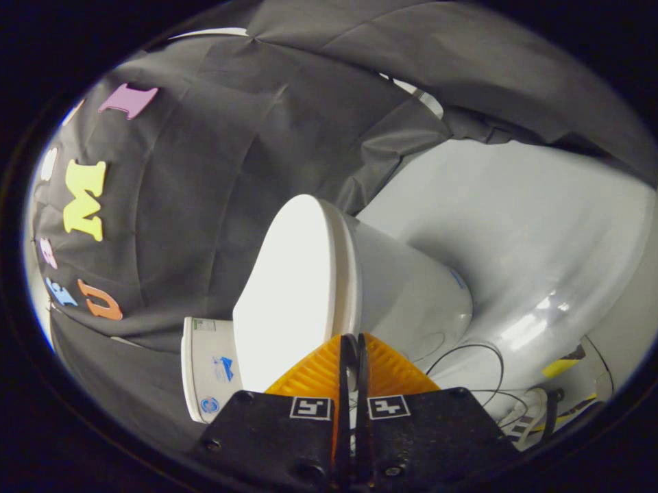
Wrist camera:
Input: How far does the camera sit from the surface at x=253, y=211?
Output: It's about 964 millimetres away.
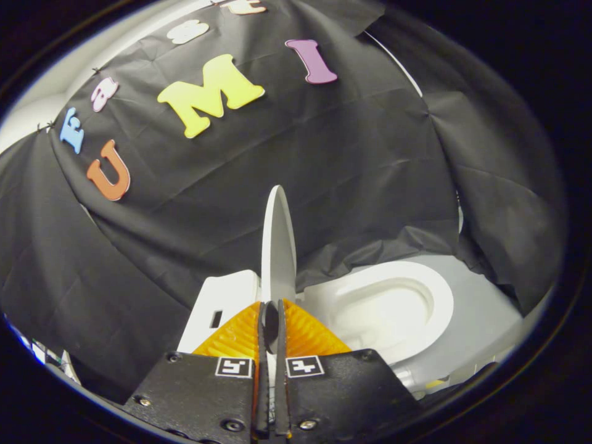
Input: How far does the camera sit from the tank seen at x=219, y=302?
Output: It's about 469 millimetres away.
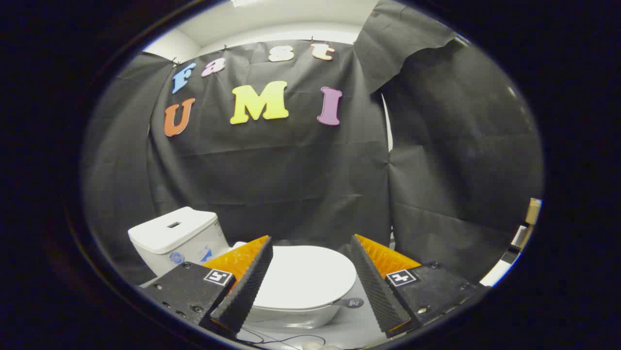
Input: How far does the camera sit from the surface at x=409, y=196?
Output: It's about 755 millimetres away.
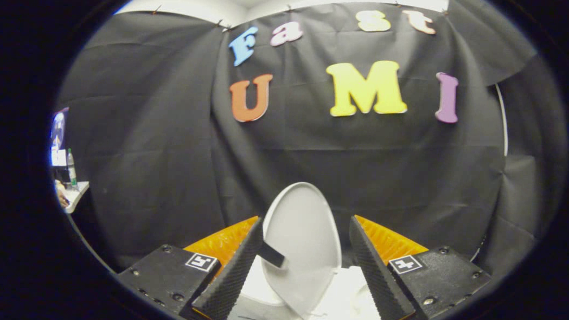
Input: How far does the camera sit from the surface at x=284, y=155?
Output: It's about 1068 millimetres away.
